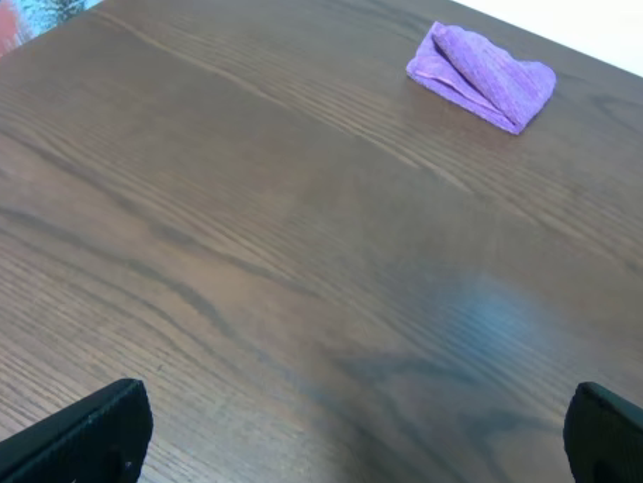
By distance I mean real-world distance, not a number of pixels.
The vector from the spot at (419, 447) to the spot at (127, 449) has a length of 27.6 centimetres.
Between the spot at (127, 449) and the spot at (217, 427), the nearer to the camera turns out to be the spot at (127, 449).
Measured from the camera, the spot at (225, 161) is 45.9 centimetres away.
Looking through the camera, the spot at (165, 96) is about 50.5 centimetres away.
The z-distance from the camera to the spot at (249, 423) is 32.6 centimetres.
The z-distance from the camera to the spot at (419, 447) is 32.1 centimetres.
